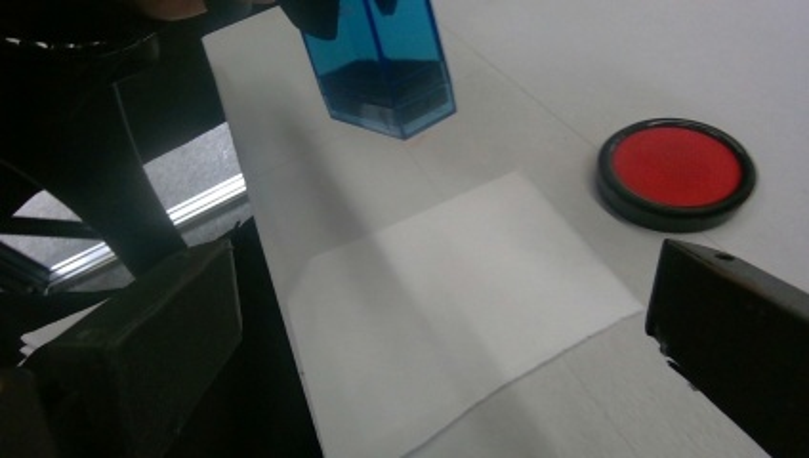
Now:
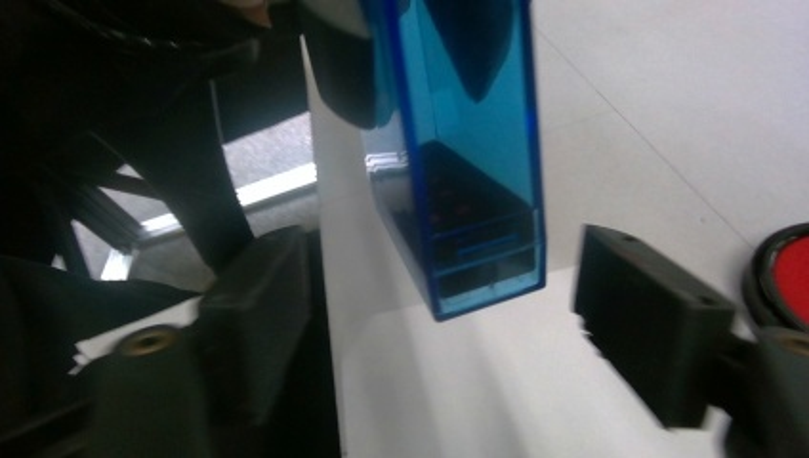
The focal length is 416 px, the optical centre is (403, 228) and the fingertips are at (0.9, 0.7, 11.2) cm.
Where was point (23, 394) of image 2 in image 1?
out of view
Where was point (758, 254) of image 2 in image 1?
[601, 153]
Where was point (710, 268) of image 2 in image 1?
[573, 171]
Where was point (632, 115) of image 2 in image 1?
[505, 67]
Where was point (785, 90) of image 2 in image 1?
[615, 35]
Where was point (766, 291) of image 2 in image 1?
[608, 175]
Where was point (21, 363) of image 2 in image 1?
out of view
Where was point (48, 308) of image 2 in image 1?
out of view
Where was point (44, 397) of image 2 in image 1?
out of view
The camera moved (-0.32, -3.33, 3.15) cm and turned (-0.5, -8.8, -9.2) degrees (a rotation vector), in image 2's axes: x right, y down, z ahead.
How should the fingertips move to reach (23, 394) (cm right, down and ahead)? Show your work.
In image 1: out of view, so can't triangulate
Depth ≈ 18.3 cm
Right of the camera = (x - centre x) × depth / focal length = (23 - 403) × 18.3 / 416 = -16.7 cm
Down from the camera = (y - centre y) × depth / focal length = (394 - 228) × 18.3 / 416 = 7.3 cm
Offset = (right, down, depth) - fingertips = (-16.7, 7.3, 18.3) - (0.9, 0.7, 11.2) = (-17.6, 6.6, 7.1) cm
Would closing now pinch that exact spot? no
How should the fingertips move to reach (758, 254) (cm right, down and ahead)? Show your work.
In image 1: (601, 153)
Lens distortion: small
Corrected for the turn = (601, 153) rotated by (0.5, 8.8, 9.2) degrees = (698, 183)
Shift in y = 183 - 254 = -71 px
Pixels from centre = 183 - 228 = -45 px
Depth = (focal length × move down - pixels from centre × move ahead) / shift = (416 × (-3.33) - (-45) × 3.15) / (-71) = (-1385.28 - (-141.75)) / (-71) = -1243.53 / (-71) = 17.5 cm
Right of the camera ≈ 15.1 cm
Down from the camera ≈ 1.1 cm
Offset = (right, down, depth) - fingertips = (15.1, 1.1, 17.5) - (0.9, 0.7, 11.2) = (14.2, 0.4, 6.3) cm
Would closing now pinch that exact spot? no
